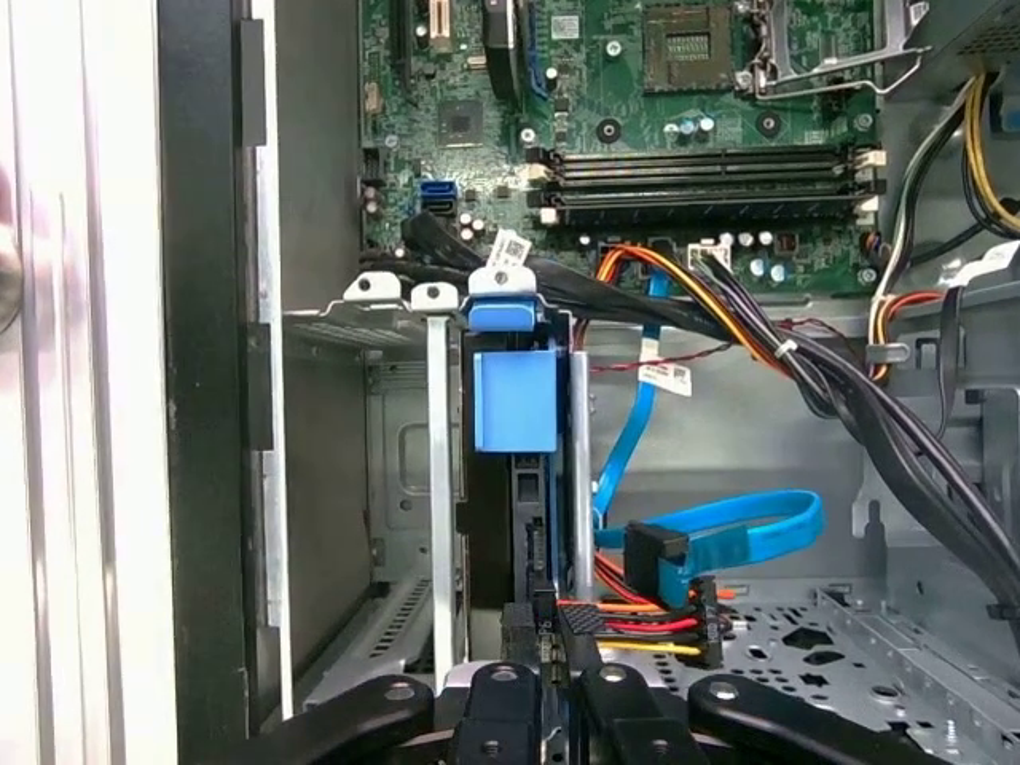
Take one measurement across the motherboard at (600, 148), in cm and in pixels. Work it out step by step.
True size ~ 23.8 cm
Opposite edges: (365, 148), (878, 148)
Apparent size = 878 - 365 = 513 px
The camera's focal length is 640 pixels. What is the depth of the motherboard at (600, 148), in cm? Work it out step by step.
Depth = focal length * true size / apparent size = 640 * 23.8 / 513 = 29.7 cm
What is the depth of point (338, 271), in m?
0.257
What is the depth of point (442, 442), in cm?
16.7
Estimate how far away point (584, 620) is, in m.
0.148
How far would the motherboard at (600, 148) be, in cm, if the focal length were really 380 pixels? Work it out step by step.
Depth = focal length * true size / apparent size = 380 * 23.8 / 513 = 17.6 cm
